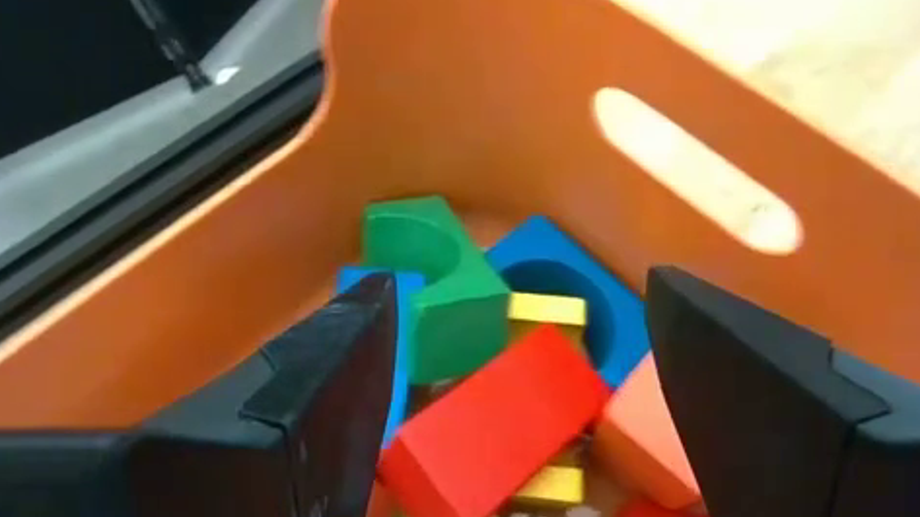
According to the wrist camera, the tall red block @ (467, 451) sits relative to the claw's center line at 5.9 cm down.
Moving straight along its axis, the tool tip reaches the level of the green block @ (417, 240) after 9.4 cm.
The left-right offset of the tall red block @ (467, 451) with respect to the end effector is 0.8 cm left.
In the tool frame, the up-or-down offset from the tool line to the orange bin @ (477, 45) is 3.5 cm up.
For alignment with the green block @ (417, 240), the direction of travel is left.
Straight-line range from the fingertips to the blue block @ (541, 261): 9.5 cm.
